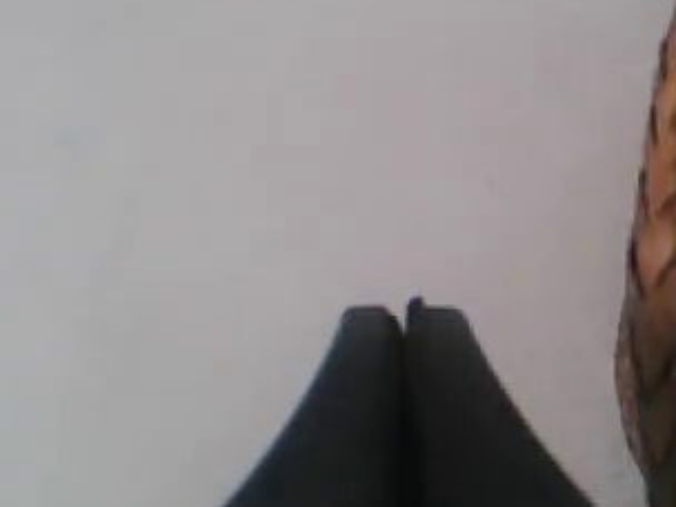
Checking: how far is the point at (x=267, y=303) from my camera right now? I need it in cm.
35.6 cm.
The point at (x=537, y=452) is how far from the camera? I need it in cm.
8.7 cm.
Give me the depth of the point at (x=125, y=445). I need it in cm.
35.5 cm.
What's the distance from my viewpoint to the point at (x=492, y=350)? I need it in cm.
35.5 cm.
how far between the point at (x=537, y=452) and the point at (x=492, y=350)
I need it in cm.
27.0 cm.
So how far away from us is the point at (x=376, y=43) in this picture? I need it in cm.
36.0 cm.
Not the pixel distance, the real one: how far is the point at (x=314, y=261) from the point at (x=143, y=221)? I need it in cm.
5.7 cm.
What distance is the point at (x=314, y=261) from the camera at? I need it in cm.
35.7 cm.
